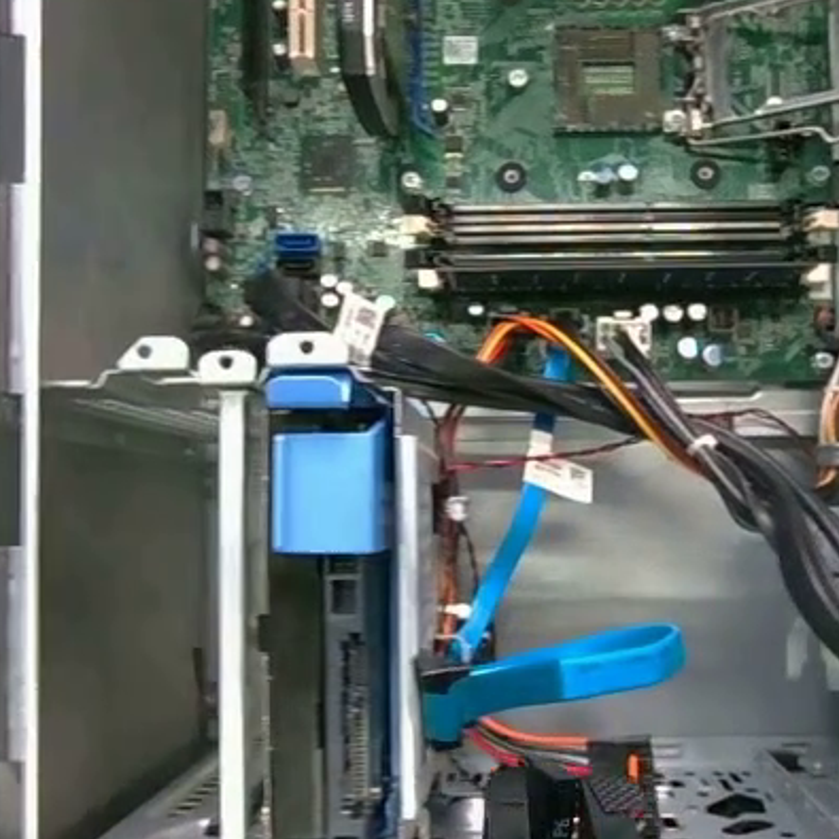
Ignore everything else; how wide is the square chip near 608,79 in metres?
0.040 metres

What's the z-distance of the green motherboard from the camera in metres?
0.327 metres

